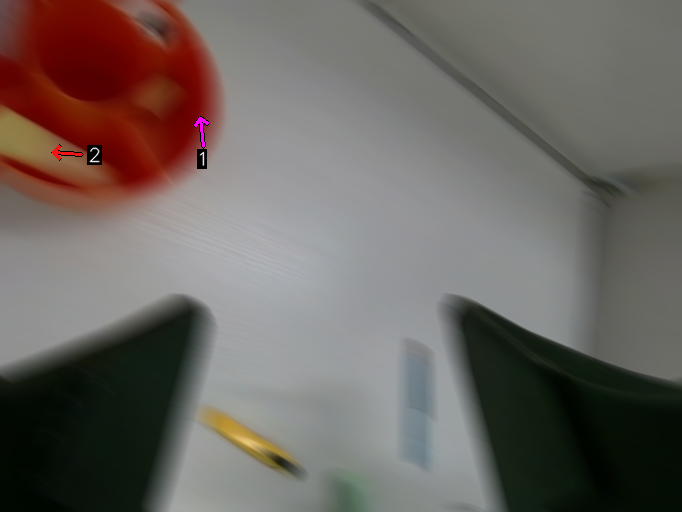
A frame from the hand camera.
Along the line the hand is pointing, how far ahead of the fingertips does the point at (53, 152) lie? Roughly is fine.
Around 12 centimeters.
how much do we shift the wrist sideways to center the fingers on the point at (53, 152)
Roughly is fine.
Left 16 centimeters.
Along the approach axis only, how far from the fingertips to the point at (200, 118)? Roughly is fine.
Around 19 centimeters.
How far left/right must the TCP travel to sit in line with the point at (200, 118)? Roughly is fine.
Left 10 centimeters.
